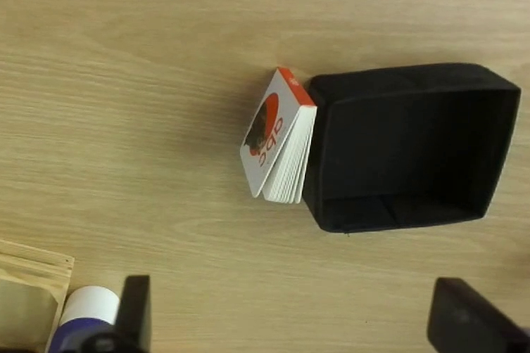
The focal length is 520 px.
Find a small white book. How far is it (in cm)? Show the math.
Pixel: (274, 150)
Edges: (266, 199), (288, 70)
Span in the image = sqrt((288 - 266)^2 + (199 - 70)^2) = 131 px
True span ≈ 11.9 cm
Distance = focal length * true span / span in the image = 520 * 11.9 / 131 = 47.2 cm
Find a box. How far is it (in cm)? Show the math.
Pixel: (414, 122)
Edges: (406, 67), (418, 226)
Span in the image = sqrt((418 - 406)^2 + (226 - 67)^2) = 159 px
True span ≈ 15.5 cm
Distance = focal length * true span / span in the image = 520 * 15.5 / 159 = 50.7 cm
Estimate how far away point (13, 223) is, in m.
0.568
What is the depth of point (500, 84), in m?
0.443
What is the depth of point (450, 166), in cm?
53.9
